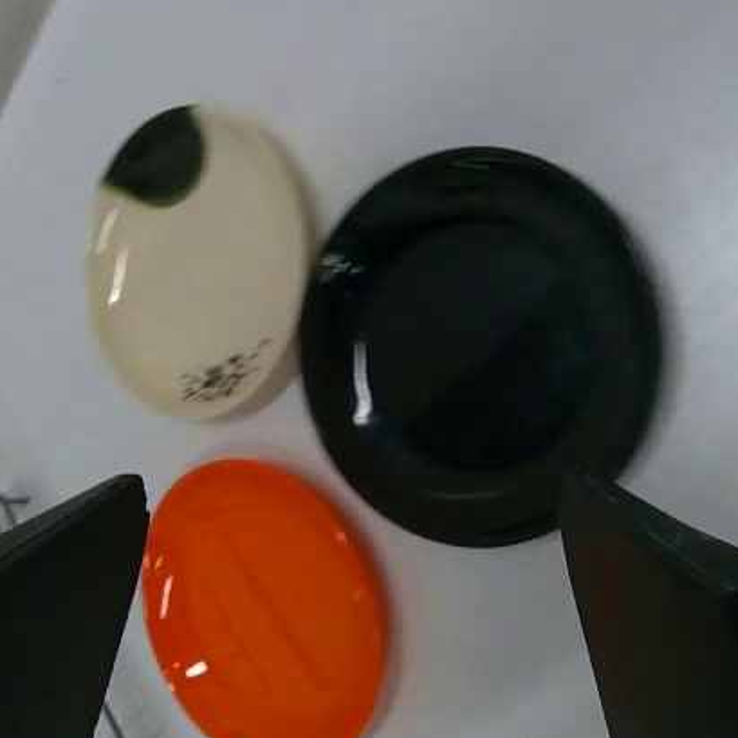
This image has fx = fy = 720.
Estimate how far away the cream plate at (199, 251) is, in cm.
35.2
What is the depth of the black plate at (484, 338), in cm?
28.8
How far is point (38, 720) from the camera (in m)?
0.100
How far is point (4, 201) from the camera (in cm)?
45.5
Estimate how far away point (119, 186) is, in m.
0.380
